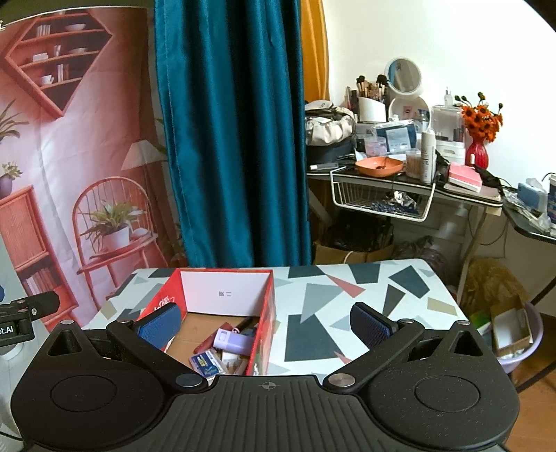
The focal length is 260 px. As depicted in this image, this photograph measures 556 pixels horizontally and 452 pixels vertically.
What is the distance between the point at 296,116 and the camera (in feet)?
2.66

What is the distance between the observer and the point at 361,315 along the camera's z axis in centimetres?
11.1

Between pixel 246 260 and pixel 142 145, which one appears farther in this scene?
pixel 142 145

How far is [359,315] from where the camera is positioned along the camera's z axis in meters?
0.11

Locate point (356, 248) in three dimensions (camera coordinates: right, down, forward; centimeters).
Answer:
(41.2, 2.4, 113.5)

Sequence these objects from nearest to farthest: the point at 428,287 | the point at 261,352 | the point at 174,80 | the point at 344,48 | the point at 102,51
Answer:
the point at 261,352, the point at 174,80, the point at 428,287, the point at 102,51, the point at 344,48

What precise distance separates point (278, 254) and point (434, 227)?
2.965ft

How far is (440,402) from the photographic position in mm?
41

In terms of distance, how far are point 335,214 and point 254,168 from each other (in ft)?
2.49

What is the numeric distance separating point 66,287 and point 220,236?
81.4 centimetres

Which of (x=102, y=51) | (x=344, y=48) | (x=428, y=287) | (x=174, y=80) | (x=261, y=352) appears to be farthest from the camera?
(x=344, y=48)

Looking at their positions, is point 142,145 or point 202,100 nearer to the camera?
point 202,100

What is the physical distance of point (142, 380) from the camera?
5.3 cm

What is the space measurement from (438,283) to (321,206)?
28.92 inches

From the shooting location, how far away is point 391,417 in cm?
4.1

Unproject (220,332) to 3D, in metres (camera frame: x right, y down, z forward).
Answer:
(-0.088, 0.173, 0.483)

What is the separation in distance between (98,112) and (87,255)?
0.66 meters

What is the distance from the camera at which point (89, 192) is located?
3.157 ft

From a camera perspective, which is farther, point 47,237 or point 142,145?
point 142,145

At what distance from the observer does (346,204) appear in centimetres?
89.5

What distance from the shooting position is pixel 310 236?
100.6 centimetres

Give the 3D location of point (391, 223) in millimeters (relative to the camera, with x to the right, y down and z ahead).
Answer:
(690, -110, 1305)

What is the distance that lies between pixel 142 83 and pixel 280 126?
818mm
